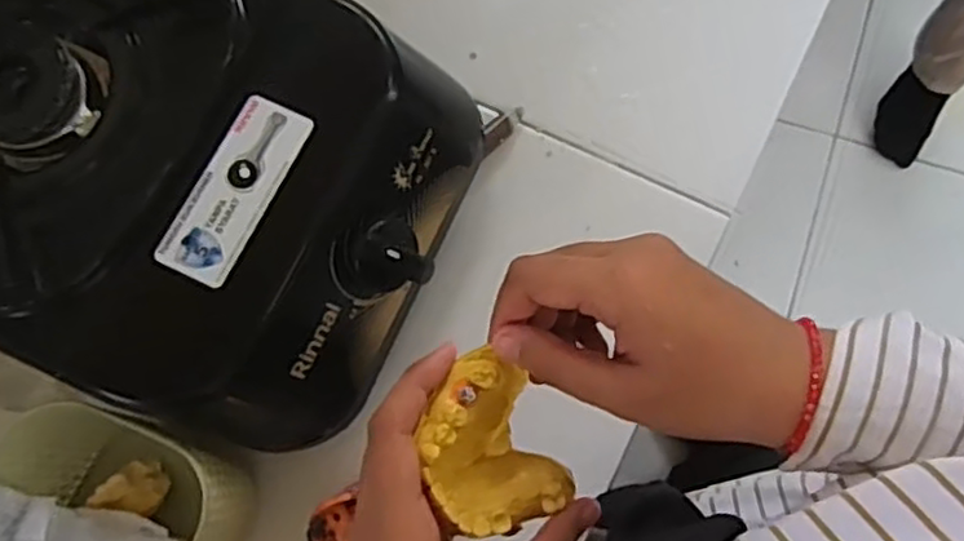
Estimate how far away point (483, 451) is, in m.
0.312
